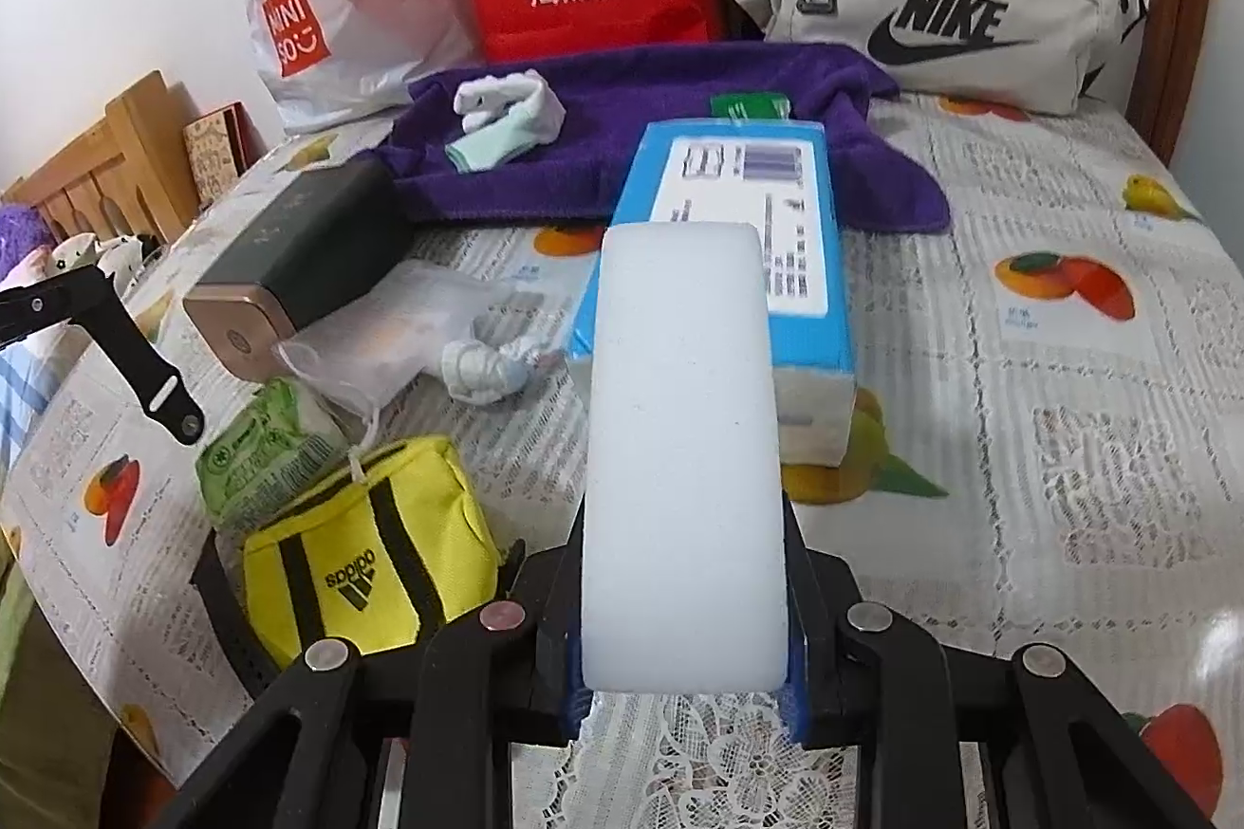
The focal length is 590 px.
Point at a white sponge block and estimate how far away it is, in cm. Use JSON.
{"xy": [681, 604], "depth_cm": 7.7}
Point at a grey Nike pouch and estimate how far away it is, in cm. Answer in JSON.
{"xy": [987, 5], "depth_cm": 35.7}
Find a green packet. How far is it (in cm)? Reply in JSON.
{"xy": [281, 446], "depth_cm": 19.6}
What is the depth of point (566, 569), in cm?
8.7
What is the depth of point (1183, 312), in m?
0.24
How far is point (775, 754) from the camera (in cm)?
13.8
